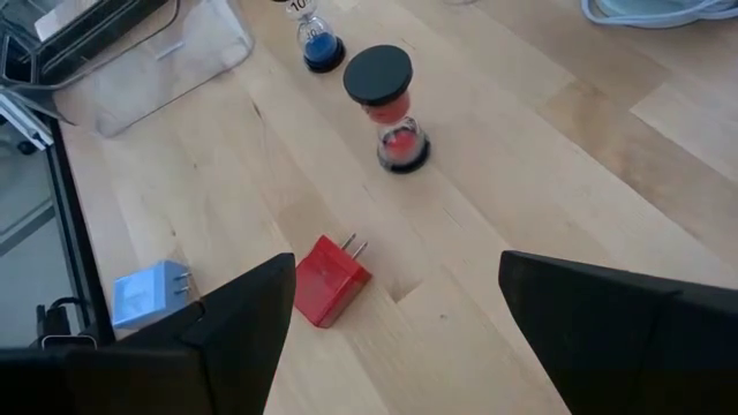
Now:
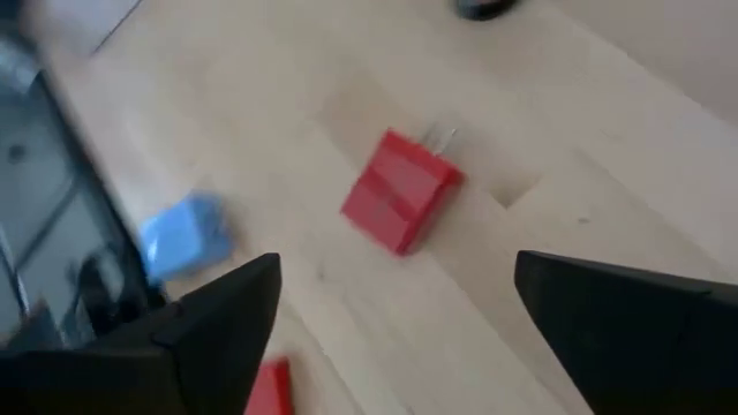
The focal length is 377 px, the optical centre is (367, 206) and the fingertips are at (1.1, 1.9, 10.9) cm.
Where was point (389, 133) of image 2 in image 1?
[323, 238]
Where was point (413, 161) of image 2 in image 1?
[336, 260]
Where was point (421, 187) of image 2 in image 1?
[339, 278]
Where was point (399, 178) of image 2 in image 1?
[325, 270]
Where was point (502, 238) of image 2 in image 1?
[390, 323]
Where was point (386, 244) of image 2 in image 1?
[308, 318]
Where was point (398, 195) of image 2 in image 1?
[322, 282]
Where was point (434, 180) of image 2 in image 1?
[348, 274]
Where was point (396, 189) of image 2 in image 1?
[321, 278]
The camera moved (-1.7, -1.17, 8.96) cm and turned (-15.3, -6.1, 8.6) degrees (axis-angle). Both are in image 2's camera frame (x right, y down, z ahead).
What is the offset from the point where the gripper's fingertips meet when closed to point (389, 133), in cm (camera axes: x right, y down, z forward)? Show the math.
Match in image 1: (323, 238)
Lens distortion: small
With the camera's turn undone = (323, 238) rotated by (15.3, 6.1, -8.6) degrees = (361, 140)
Disparity in x = 361 − 389 = -28 px
Pixels from centre = 361 − 367 = -6 px
Depth = (focal length × move right − pixels from centre × move ahead) ÷ disparity = (377 × (-1.7) − (-6) × 8.96) ÷ (-28) = (-640.9 − (-53.76)) ÷ (-28) = -587.14 ÷ (-28) = 21.0 cm
Right of the camera = (x − centre x) × depth ÷ focal length = (389 − 367) × 21.0 ÷ 377 = 1.2 cm
Down from the camera = (y − centre y) × depth ÷ focal length = (133 − 206) × 21.0 ÷ 377 = -4.1 cm
From the fingertips = (right, down, depth) − fingertips = (1.2, -4.1, 21.0) − (1.1, 1.9, 10.9) = (0.1, -6.0, 10.1) cm
Between the fingers? no
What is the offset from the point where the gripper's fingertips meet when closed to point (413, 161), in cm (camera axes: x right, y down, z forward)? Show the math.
Match in image 1: (336, 260)
Lens distortion: small
With the camera's turn undone = (336, 260) rotated by (15.3, 6.1, -8.6) degrees = (377, 160)
Disparity in x = 377 − 413 = -36 px
Pixels from centre = 377 − 367 = 10 px
Depth = (focal length × move right − pixels from centre × move ahead) ÷ disparity = (377 × (-1.7) − 10 × 8.96) ÷ (-36) = (-640.9 − 89.6) ÷ (-36) = -730.5 ÷ (-36) = 20.3 cm
Right of the camera = (x − centre x) × depth ÷ focal length = (413 − 367) × 20.3 ÷ 377 = 2.5 cm
Down from the camera = (y − centre y) × depth ÷ focal length = (161 − 206) × 20.3 ÷ 377 = -2.4 cm
From the fingertips = (right, down, depth) − fingertips = (2.5, -2.4, 20.3) − (1.1, 1.9, 10.9) = (1.4, -4.3, 9.4) cm
Between the fingers? no
